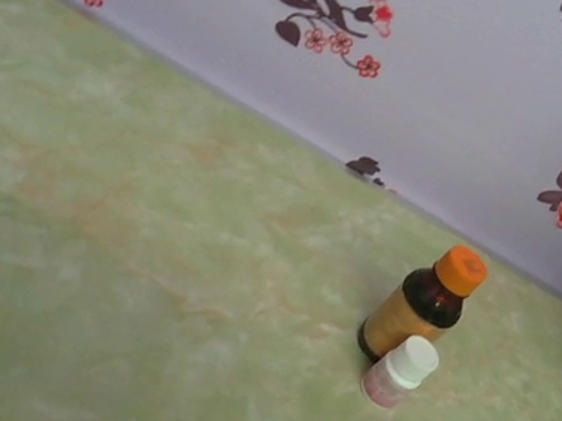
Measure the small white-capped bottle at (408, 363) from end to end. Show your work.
Actual size ~ 5.4 cm
Endpoints: (369, 398), (431, 344)
Apparent size = sqrt((431 - 369)**2 + (398 - 344)**2) = 82 px
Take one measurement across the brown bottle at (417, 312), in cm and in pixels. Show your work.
Actual size ~ 10.1 cm
Endpoints: (371, 359), (476, 254)
Apparent size = sqrt((476 - 371)**2 + (359 - 254)**2) = 148 px
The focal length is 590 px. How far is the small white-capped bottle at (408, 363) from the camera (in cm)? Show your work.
Depth = focal length * actual size / apparent size = 590 * 5.4 / 82 = 38.9 cm
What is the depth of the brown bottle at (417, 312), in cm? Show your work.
Depth = focal length * actual size / apparent size = 590 * 10.1 / 148 = 40.3 cm
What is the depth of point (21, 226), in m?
0.326
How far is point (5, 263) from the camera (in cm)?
30.8
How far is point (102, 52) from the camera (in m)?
0.456
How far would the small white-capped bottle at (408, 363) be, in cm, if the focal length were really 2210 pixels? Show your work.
Depth = focal length * actual size / apparent size = 2210 * 5.4 / 82 = 145.5 cm
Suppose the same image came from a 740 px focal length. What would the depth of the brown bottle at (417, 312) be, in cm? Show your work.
Depth = focal length * actual size / apparent size = 740 * 10.1 / 148 = 50.5 cm
